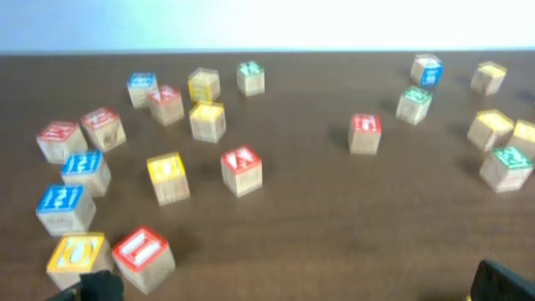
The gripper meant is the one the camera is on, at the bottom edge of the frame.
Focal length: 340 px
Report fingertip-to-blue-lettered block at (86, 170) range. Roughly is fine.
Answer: 11 inches
